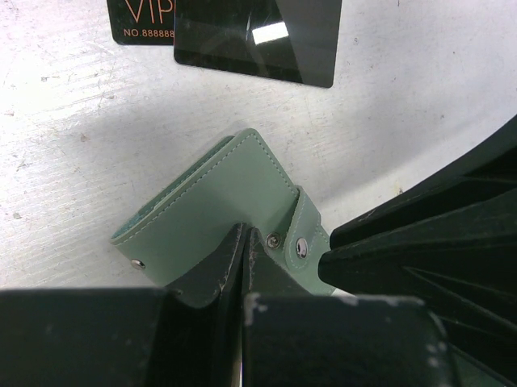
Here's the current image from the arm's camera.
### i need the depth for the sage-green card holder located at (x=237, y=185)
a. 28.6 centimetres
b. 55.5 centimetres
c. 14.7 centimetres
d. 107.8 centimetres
c

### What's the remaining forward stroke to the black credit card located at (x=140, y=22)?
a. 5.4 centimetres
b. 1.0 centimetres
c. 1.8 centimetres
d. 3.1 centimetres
a

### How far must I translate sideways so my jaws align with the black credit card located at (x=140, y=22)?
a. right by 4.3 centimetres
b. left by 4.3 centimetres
b

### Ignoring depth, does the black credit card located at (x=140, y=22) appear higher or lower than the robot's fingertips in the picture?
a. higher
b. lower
a

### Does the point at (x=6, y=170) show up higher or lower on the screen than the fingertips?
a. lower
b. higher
b

